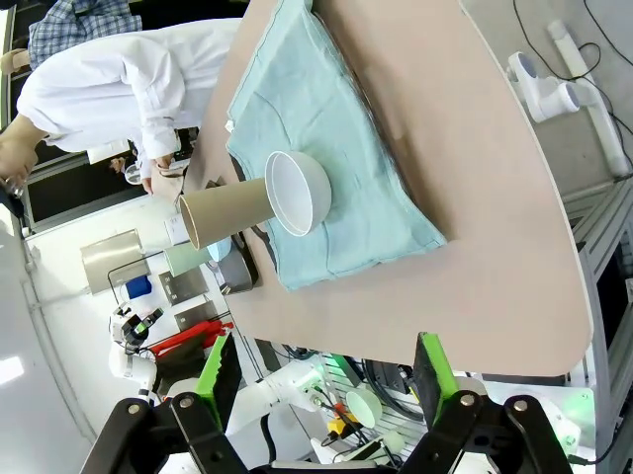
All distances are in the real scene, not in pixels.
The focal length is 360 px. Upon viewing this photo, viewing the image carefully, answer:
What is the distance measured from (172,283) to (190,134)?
75.05 inches

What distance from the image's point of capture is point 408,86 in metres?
0.310

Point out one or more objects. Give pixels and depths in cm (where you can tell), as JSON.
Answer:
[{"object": "teal mat", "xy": [351, 178], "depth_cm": 41.6}, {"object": "white bowl", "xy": [299, 193]}, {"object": "brown tumbler", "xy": [226, 211], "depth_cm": 50.8}]

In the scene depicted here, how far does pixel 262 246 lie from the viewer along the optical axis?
0.763 meters

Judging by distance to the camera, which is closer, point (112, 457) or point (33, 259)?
point (112, 457)

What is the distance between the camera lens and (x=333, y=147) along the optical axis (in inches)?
16.77

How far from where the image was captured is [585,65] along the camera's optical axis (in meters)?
0.725

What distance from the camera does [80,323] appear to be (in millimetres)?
3556

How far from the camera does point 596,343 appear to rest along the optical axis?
357 mm

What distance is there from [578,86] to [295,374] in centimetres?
122.0

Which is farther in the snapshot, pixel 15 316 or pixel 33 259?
pixel 33 259

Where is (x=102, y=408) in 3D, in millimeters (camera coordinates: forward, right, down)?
(3443, -2569, 1953)

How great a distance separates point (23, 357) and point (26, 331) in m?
0.359

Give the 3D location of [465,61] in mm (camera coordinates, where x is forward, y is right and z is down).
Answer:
(251, 121, -150)

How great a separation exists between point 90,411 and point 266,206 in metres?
4.360

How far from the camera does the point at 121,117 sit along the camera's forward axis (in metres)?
0.829

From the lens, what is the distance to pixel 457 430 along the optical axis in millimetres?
84

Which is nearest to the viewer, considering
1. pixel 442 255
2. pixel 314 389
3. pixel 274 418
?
pixel 442 255
